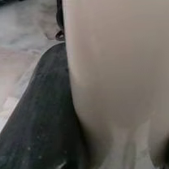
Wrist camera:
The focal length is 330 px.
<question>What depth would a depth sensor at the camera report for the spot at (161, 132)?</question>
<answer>0.065 m</answer>
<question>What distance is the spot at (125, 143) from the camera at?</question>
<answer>0.066 m</answer>
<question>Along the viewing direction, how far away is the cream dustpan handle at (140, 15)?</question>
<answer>0.078 m</answer>
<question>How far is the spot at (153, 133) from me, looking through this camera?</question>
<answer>0.064 m</answer>
